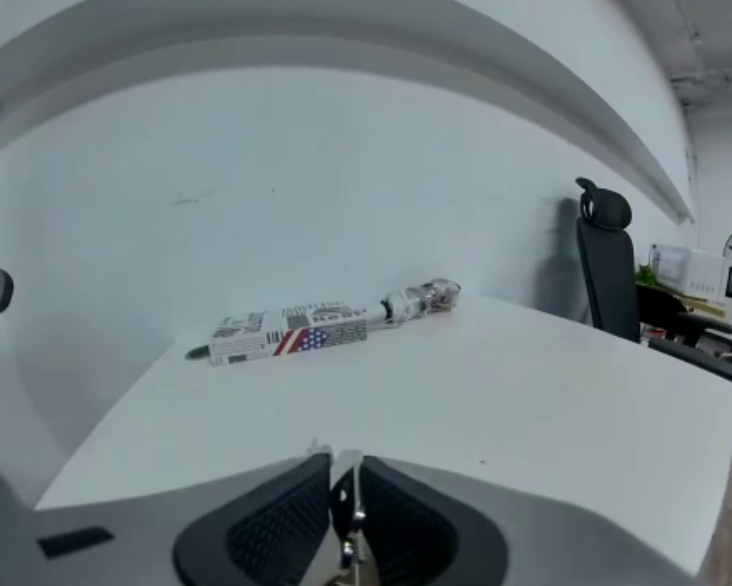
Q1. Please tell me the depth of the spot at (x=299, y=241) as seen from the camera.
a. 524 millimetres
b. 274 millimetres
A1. a. 524 millimetres

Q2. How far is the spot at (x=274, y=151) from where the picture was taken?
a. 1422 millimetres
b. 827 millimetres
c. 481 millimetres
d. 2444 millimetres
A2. c. 481 millimetres

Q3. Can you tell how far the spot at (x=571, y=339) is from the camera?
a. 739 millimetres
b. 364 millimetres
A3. b. 364 millimetres

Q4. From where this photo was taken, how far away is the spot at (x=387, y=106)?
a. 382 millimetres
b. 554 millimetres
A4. b. 554 millimetres

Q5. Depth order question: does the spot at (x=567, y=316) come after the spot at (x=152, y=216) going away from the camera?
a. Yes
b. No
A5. a. Yes

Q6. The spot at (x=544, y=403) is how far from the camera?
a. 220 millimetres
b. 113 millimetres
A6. a. 220 millimetres

